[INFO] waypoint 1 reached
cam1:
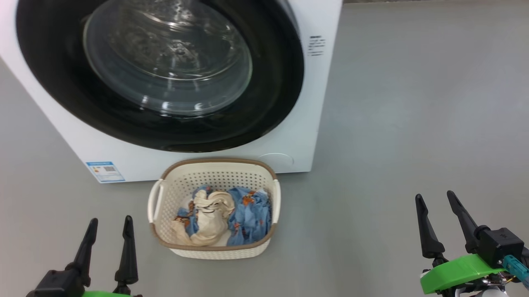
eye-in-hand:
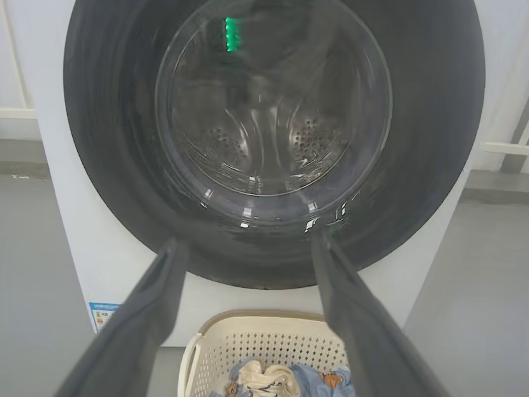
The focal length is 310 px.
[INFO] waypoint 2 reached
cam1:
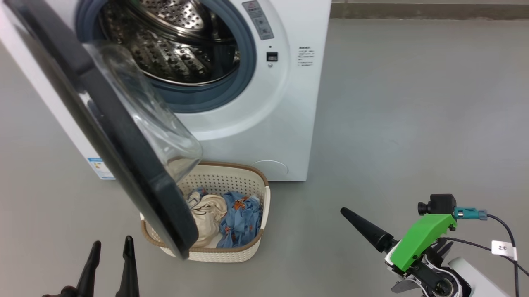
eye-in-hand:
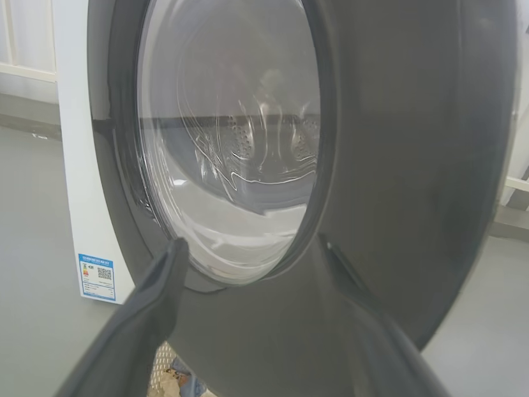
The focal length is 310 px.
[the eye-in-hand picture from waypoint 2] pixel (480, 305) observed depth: 92 centimetres
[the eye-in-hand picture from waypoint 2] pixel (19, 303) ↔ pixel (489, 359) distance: 107 centimetres
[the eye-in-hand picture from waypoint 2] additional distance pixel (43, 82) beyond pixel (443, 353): 71 centimetres
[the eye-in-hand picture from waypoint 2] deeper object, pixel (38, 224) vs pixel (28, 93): Pixel (28, 93)
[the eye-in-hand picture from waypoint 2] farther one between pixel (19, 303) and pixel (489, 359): Pixel (489, 359)
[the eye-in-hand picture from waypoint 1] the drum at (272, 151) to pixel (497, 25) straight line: 32 centimetres
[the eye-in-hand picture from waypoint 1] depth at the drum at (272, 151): 47 centimetres
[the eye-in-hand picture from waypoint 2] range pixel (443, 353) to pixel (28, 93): 192 centimetres
